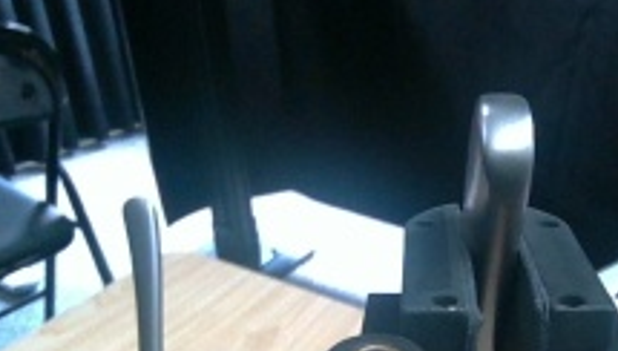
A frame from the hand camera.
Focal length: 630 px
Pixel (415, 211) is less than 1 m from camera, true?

No.

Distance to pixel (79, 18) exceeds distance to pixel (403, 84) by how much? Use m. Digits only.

1.00

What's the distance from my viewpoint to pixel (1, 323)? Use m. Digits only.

1.53

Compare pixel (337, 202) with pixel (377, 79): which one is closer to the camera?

pixel (377, 79)

